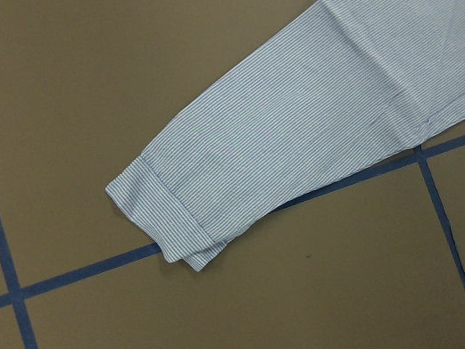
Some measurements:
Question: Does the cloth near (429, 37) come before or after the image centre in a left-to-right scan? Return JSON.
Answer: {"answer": "after"}

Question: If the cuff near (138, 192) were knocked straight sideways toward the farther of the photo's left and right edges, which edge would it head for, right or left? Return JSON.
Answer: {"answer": "right"}

